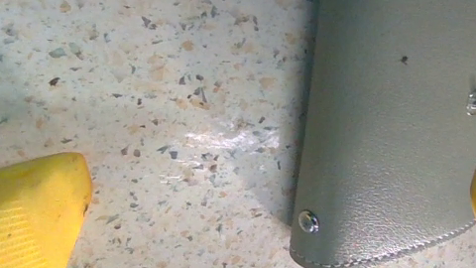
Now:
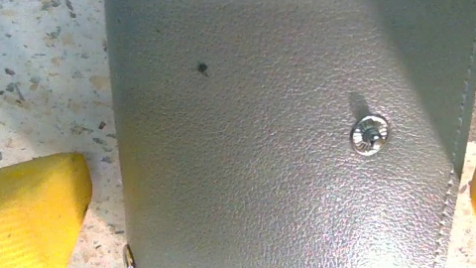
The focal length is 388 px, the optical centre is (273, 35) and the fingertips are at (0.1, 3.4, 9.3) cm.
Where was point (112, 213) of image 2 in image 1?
[256, 198]
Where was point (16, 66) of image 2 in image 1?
[205, 72]
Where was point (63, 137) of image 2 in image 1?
[231, 132]
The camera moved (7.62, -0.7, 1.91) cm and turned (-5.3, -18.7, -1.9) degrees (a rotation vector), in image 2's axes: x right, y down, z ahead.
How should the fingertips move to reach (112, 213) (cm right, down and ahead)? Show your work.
In image 1: (256, 198)
Lens distortion: small
With the camera's turn undone = (256, 198) rotated by (5.3, 18.7, 1.9) degrees = (379, 164)
Shift in x = 379 - 112 = 267 px
Pixels from centre = 379 - 273 = 106 px
Depth = (focal length · move right - pixels from centre · move ahead) / shift = (388 · 7.62 - 106 · 1.91) / 267 = (2956.56 - 202.46) / 267 = 2754.1 / 267 = 10.3 cm
Right of the camera = (x - centre x) · depth / focal length = (112 - 273) · 10.3 / 388 = -4.3 cm
Down from the camera = (y - centre y) · depth / focal length = (213 - 35) · 10.3 / 388 = 4.7 cm
Offset = (right, down, depth) - fingertips = (-4.3, 4.7, 10.3) - (0.1, 3.4, 9.3) = (-4.4, 1.3, 1.0) cm
If I closed now, would that point be between the fingertips? maybe
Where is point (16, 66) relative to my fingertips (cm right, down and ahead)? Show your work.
In image 1: (205, 72)
Lens distortion: small
With the camera's turn undone = (205, 72) rotated by (5.3, 18.7, 1.9) degrees = (332, 35)
Shift in x = 332 - 16 = 316 px
Pixels from centre = 332 - 273 = 59 px
Depth = (focal length · move right - pixels from centre · move ahead) / shift = (388 · 7.62 - 59 · 1.91) / 316 = (2956.56 - 112.69) / 316 = 2843.87 / 316 = 9.0 cm
Right of the camera = (x - centre x) · depth / focal length = (16 - 273) · 9.0 / 388 = -6.0 cm
Down from the camera = (y - centre y) · depth / focal length = (66 - 35) · 9.0 / 388 = 0.7 cm
Offset = (right, down, depth) - fingertips = (-6.0, 0.7, 9.0) - (0.1, 3.4, 9.3) = (-6.1, -2.7, -0.3) cm
If I closed now, would that point be between the fingertips? no
